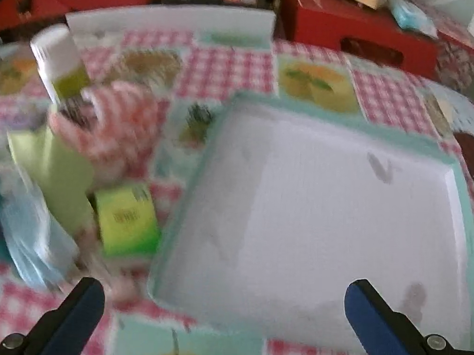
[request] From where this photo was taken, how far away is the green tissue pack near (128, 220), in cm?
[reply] around 21.4 centimeters
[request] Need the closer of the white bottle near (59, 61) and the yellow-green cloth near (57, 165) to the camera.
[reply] the yellow-green cloth
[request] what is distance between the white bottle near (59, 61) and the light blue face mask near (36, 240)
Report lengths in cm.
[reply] around 20.9 centimeters
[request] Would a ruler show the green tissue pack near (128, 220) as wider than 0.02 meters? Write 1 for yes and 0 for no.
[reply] 1
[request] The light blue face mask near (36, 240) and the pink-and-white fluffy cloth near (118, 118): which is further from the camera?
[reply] the pink-and-white fluffy cloth
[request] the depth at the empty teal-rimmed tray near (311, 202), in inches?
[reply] around 10.1 inches
